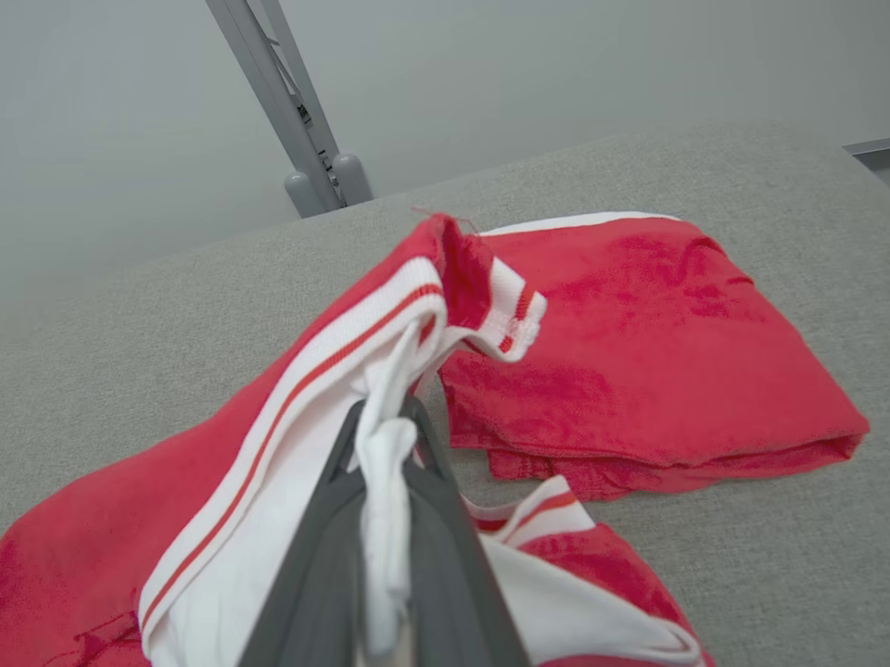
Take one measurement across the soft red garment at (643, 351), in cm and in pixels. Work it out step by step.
True size ≈ 15.4 cm
Opposite edges: (443, 379), (795, 330)
Size in the image = √((795 - 443)² + (379 - 330)²) = 355 px
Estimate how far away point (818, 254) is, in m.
0.251
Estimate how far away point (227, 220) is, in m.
0.716
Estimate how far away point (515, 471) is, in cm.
20.4
